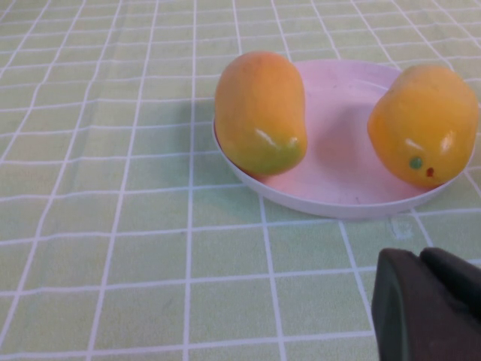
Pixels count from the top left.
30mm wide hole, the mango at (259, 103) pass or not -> No.
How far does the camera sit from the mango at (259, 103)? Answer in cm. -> 29.0cm.
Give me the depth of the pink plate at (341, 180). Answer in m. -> 0.318m.
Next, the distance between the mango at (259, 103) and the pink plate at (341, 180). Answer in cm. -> 8.1cm.
